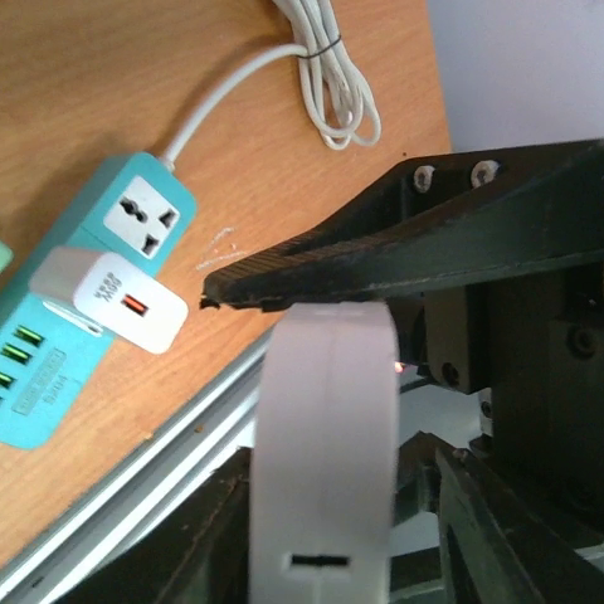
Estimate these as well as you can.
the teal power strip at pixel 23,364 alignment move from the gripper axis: 15 cm left, then 5 cm down
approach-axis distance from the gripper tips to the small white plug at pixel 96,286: 11 cm
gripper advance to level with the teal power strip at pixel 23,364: 12 cm
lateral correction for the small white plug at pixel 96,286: Left
